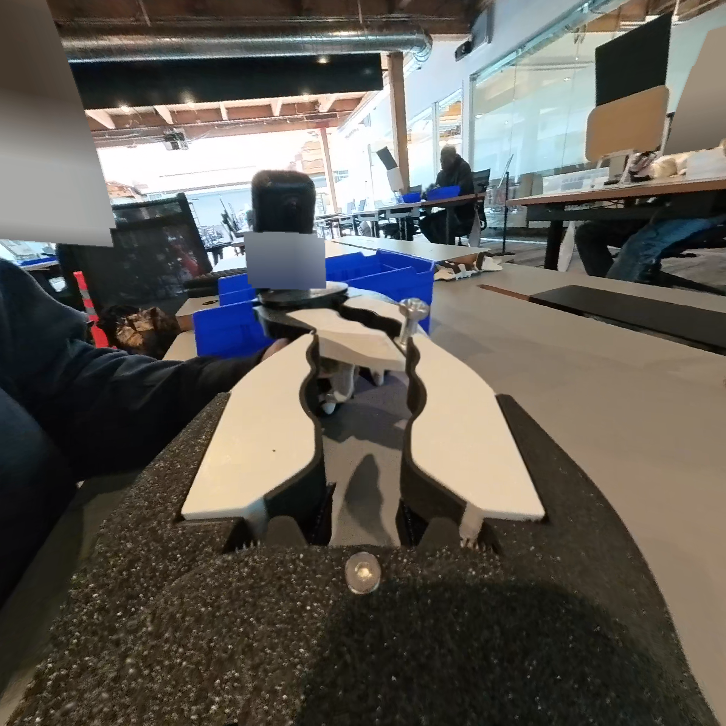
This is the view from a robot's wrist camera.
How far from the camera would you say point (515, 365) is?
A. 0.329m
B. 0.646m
A.
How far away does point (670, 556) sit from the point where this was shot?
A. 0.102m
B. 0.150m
B.
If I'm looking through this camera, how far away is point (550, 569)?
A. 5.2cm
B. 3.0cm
A.
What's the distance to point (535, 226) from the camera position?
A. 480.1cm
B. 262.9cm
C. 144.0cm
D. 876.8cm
A.
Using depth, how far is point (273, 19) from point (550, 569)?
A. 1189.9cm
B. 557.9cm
B.
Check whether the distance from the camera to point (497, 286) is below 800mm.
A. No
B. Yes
B.
